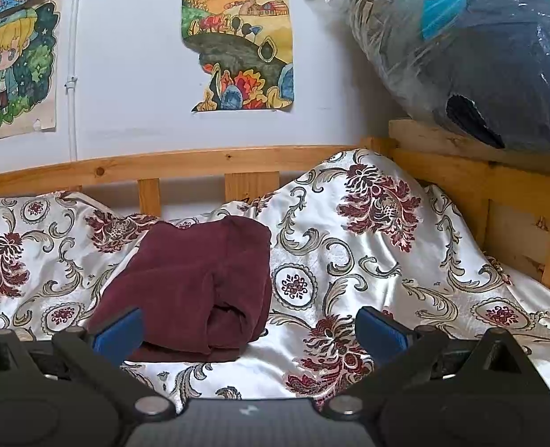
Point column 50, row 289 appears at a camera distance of 16.9 in.
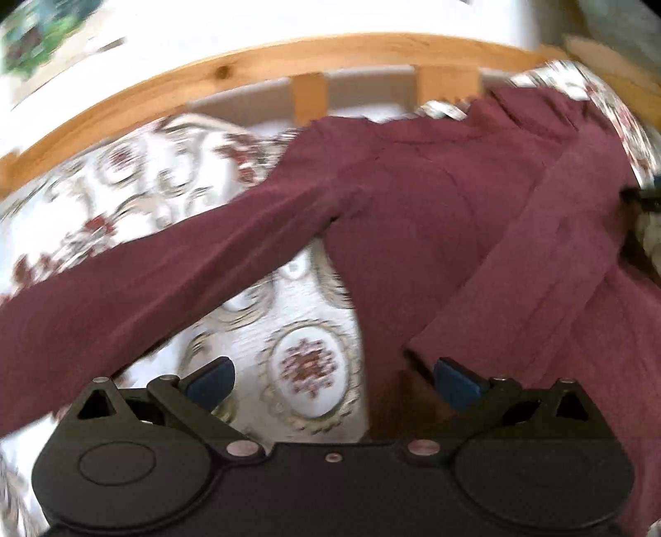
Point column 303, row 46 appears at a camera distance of 12.1 in.
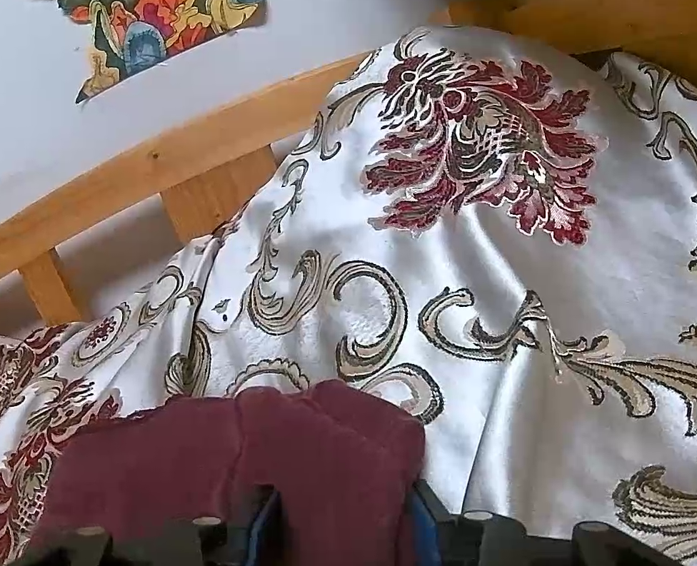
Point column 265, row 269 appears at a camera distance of 13.7 in.
